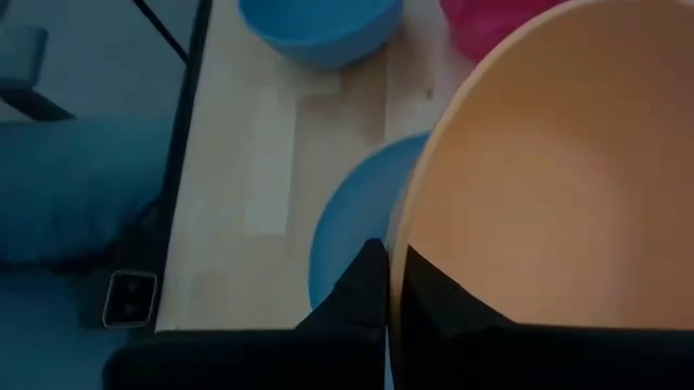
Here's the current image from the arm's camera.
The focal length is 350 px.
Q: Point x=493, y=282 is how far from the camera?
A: 5.4 in
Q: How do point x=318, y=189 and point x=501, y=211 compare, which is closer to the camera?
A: point x=501, y=211
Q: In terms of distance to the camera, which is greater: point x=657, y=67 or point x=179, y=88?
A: point x=179, y=88
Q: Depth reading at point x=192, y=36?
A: 16.1 in
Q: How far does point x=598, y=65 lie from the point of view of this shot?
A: 4.8 in
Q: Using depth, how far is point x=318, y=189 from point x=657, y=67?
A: 9.2 in
